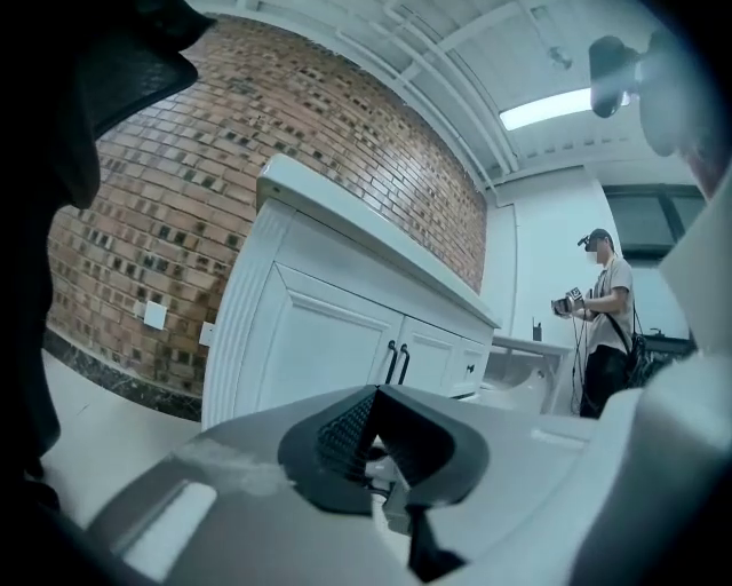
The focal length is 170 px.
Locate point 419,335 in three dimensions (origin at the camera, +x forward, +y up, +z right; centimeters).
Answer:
(41.9, -10.1, 12.1)

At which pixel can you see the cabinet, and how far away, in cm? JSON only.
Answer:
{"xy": [333, 345], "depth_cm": 29.9}

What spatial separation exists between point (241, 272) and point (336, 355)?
0.207 metres

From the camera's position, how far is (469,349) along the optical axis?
1.937 feet

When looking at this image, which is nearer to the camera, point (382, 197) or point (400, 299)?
point (400, 299)

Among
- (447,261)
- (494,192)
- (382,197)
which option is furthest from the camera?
(494,192)

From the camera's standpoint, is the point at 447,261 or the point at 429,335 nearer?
the point at 429,335

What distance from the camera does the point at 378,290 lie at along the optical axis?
0.344 meters

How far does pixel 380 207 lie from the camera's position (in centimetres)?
90.8

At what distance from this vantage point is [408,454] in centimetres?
7.0

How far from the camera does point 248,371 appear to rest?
21.3 centimetres

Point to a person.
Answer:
(601, 333)

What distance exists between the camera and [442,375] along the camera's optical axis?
19.54 inches

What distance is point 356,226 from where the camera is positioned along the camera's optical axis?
264 mm

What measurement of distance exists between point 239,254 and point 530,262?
2050 mm

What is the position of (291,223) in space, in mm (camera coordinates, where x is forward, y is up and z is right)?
(246, 114, -125)

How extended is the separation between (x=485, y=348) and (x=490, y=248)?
1479 millimetres

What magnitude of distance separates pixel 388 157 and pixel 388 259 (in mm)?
1007

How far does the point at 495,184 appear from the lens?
1765mm
